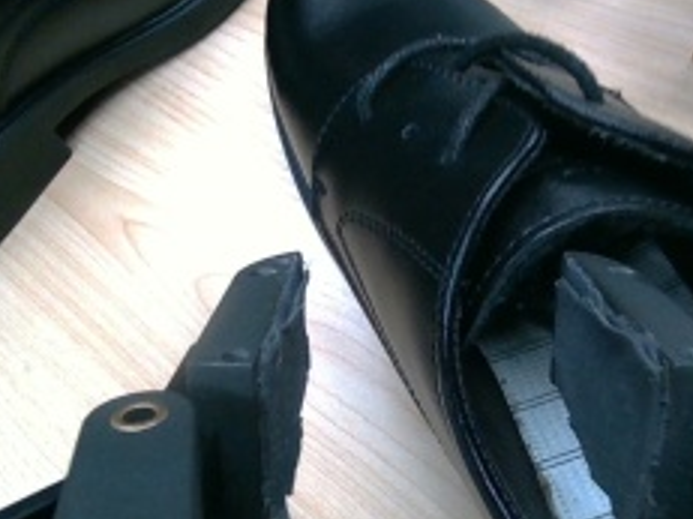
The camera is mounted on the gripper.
Input: how far away is point 670,481 from the camera in this shot
(in centimeters) Roughly is fine.
Output: 7 cm
Input: Say the depth of point 22,175. (in centimeters) Roughly is fine.
Output: 27 cm
Input: I'm trying to tell which is farther from the camera, point 58,175 or point 139,304.
Output: Point 58,175
Input: depth of point 40,295
(in centimeters) Roughly is fine.
Output: 26 cm
Input: What's the spatial distance between point 139,304 and point 58,175 (centimeters)? Roughly is fine.
Output: 8 cm
Input: What's the z-distance of point 214,409 from the camera (centimeters)? Roughly is fine.
Output: 7 cm
Input: Is distance camera to point 118,181 smaller than 12 cm? Yes or no?
Output: No
